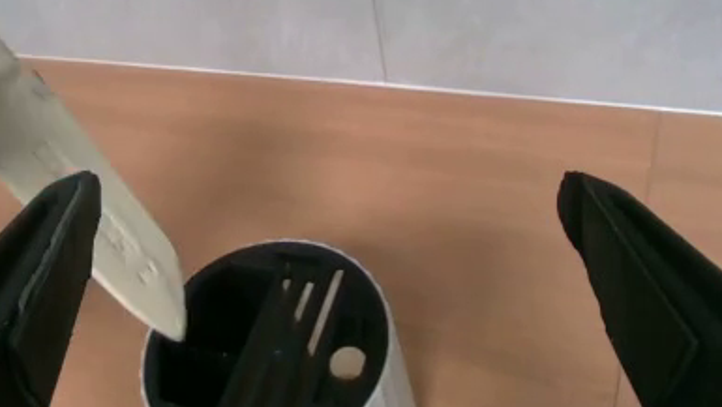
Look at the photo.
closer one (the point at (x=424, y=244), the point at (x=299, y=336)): the point at (x=299, y=336)
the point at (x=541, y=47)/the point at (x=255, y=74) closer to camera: the point at (x=541, y=47)
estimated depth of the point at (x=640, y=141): 681 mm
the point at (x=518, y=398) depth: 513 mm
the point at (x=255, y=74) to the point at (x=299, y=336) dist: 630 mm
